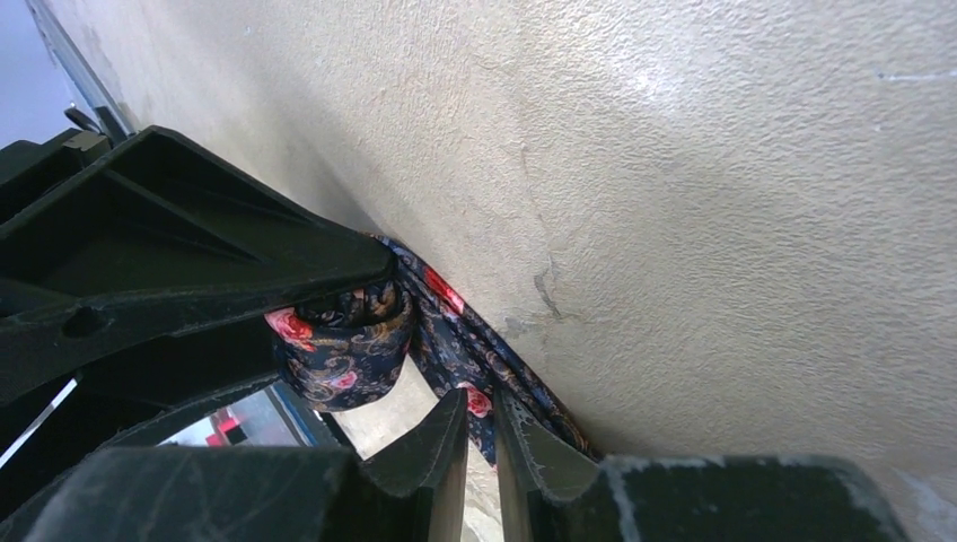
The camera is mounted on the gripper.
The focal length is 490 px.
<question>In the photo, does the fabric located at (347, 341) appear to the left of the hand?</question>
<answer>Yes</answer>
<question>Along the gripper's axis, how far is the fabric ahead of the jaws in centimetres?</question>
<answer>0.8 cm</answer>
